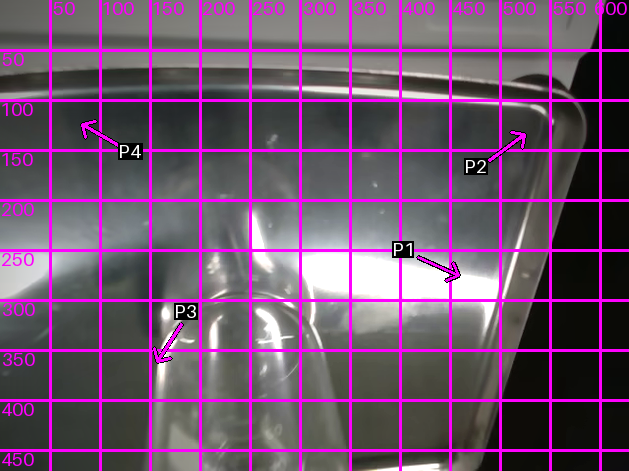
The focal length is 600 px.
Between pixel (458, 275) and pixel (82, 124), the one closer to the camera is pixel (82, 124).
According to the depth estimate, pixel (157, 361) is nineteen centimetres from the camera.
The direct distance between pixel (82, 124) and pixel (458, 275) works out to twelve centimetres.
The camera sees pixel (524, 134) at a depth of sixteen centimetres.
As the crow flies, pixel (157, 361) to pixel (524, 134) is thirteen centimetres.
